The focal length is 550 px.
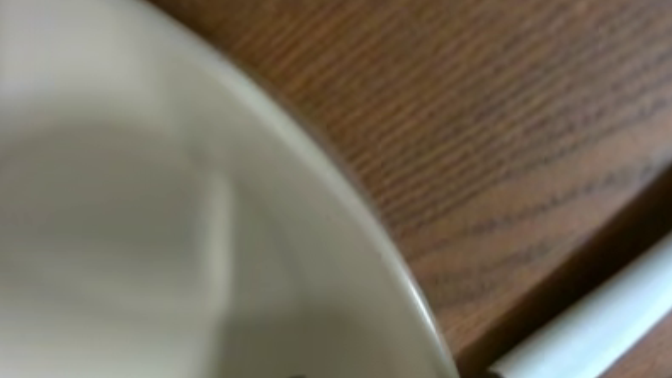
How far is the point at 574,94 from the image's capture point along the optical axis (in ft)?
0.385

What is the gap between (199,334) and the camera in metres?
0.145

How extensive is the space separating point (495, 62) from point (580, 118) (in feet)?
0.075

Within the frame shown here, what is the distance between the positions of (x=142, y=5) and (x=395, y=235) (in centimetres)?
7.6

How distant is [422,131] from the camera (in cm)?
12.4

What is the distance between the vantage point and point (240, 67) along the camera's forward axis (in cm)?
12.5

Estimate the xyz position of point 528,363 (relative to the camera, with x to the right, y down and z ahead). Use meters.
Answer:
(0.046, 0.041, 0.127)

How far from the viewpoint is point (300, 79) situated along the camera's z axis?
0.125m

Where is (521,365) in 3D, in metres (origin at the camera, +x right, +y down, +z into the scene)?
(0.044, 0.042, 0.128)

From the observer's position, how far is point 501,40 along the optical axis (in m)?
0.117

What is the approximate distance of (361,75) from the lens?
123 millimetres

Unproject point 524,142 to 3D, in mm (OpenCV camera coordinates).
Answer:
(43, -11, 122)

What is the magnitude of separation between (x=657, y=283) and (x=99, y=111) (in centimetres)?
13.0

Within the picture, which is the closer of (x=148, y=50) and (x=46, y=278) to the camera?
(x=148, y=50)

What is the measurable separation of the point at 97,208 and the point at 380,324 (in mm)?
74

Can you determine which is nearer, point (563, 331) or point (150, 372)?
point (563, 331)

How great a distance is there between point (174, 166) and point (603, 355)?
0.357 feet

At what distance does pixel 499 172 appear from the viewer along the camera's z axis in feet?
0.408

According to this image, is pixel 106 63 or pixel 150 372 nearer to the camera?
pixel 106 63

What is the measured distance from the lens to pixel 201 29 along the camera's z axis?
125 millimetres

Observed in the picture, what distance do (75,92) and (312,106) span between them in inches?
2.08
